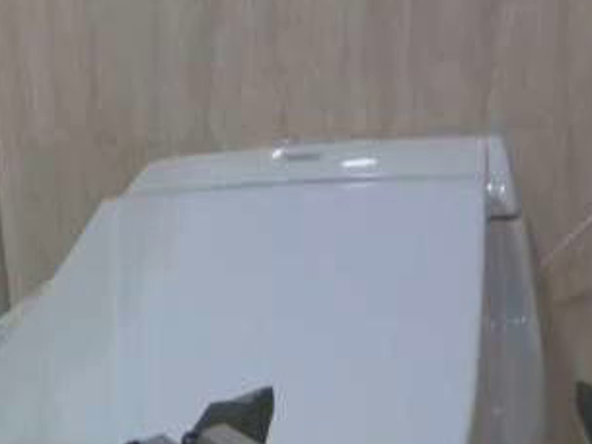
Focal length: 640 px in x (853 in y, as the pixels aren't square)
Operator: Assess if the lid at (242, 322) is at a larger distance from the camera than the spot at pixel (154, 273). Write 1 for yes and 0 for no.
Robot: 0
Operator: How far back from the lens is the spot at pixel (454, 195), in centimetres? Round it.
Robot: About 53 centimetres from the camera.
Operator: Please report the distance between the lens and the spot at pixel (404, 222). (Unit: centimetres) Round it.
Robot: Looks like 52 centimetres.
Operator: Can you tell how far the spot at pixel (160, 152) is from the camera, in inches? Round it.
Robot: It's 39 inches away.
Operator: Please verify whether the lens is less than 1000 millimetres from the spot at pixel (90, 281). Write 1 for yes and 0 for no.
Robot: 1
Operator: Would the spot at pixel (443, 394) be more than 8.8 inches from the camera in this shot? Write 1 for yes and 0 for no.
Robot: 1
